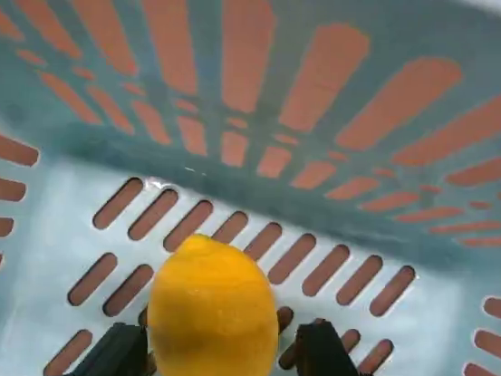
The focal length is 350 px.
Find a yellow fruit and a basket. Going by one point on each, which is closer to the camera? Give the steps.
Yellow fruit: at (212, 322), depth ≈ 15.2 cm
Basket: at (345, 139), depth ≈ 11.3 cm
Depths: 11.3 < 15.2
Closer to the camera: basket
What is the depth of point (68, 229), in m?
0.205
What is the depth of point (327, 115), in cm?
10.2
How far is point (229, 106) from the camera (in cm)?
11.6
